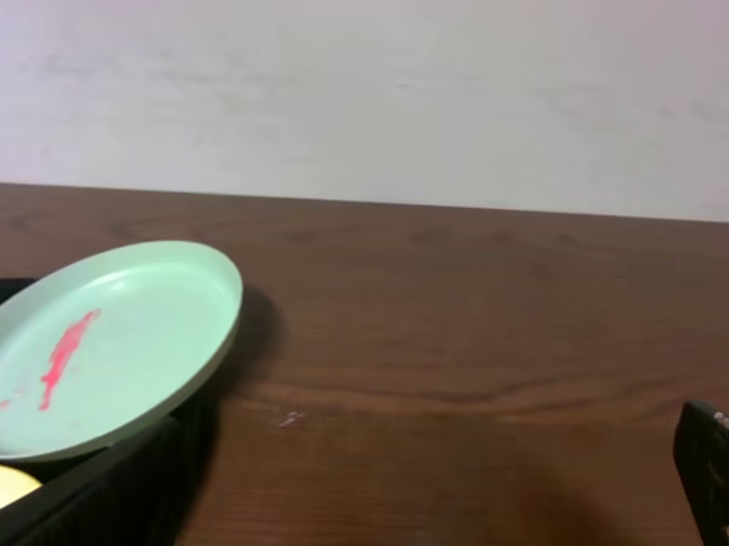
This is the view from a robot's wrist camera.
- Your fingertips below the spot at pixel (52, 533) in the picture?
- No.
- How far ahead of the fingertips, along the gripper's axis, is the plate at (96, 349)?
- Close to 0.209m.
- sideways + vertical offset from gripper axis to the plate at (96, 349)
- Move the gripper 0.222m left and 0.117m down.
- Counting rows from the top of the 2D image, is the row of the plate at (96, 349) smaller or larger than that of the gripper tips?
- The row number is smaller for the plate at (96, 349).
